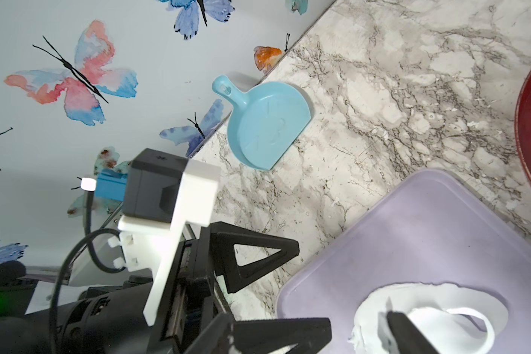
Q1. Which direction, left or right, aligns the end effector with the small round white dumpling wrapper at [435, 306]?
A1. Right.

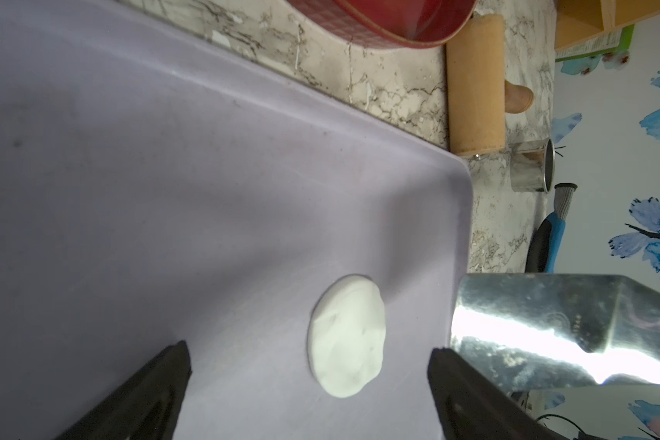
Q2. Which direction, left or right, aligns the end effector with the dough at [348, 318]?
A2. Right.

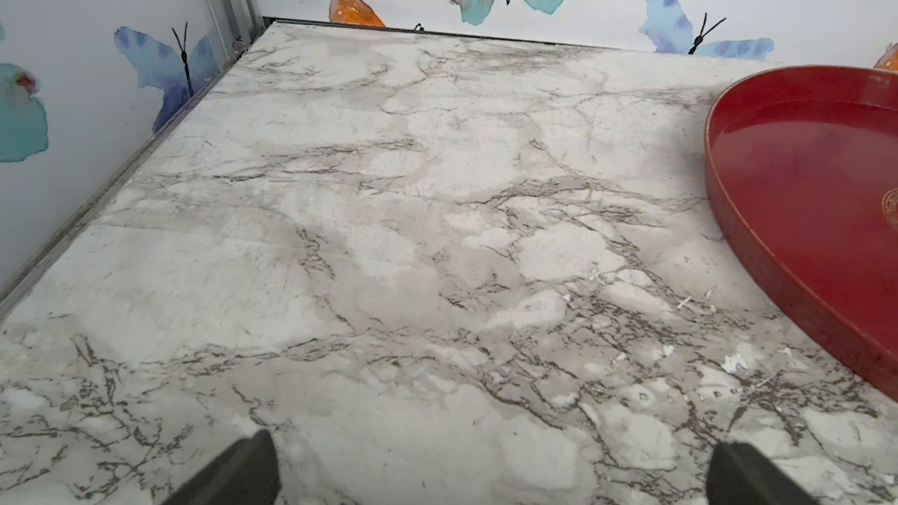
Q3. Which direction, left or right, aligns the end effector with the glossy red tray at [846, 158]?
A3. Right.

